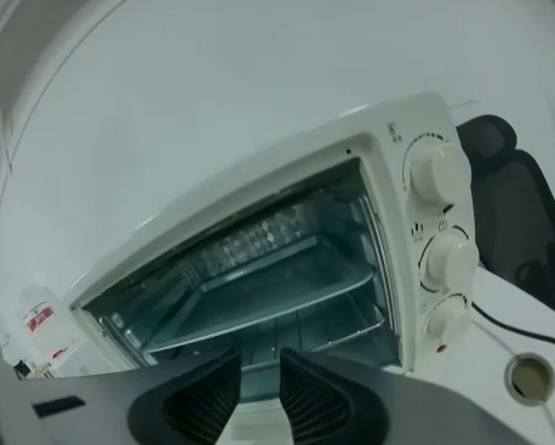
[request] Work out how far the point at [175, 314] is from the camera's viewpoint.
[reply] 26.9 cm
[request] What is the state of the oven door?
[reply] The oven door is open.
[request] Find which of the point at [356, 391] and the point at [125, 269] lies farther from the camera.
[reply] The point at [125, 269]
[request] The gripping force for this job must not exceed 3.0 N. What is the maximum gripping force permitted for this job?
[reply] The maximum permitted gripping force is 3.0 N.
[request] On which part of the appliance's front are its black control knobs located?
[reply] The control knobs are white rather than black, and they are located on the right-hand part of the front.
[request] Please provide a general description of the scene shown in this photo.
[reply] A countertop toaster oven containing a metal tray and a wire rack stands on a pale surface in front of a plain wall. Part of a dark chair is visible at the right. Two dark gripper fingers extend into view at the bottom.
